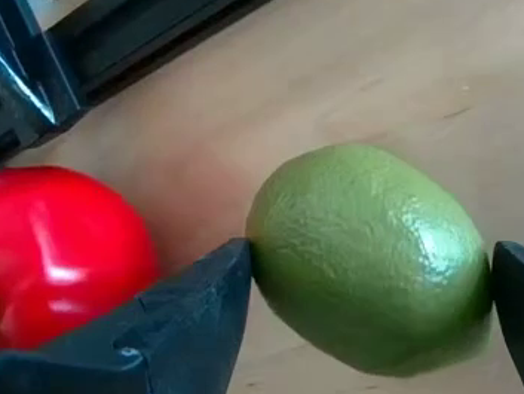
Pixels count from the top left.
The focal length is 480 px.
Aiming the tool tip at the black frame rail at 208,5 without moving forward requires four centimetres to the left and six centimetres up.
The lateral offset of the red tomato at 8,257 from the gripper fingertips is eight centimetres to the left.
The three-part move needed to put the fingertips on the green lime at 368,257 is zero centimetres to the right, one centimetre up and one centimetre back.
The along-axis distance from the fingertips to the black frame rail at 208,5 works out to four centimetres.
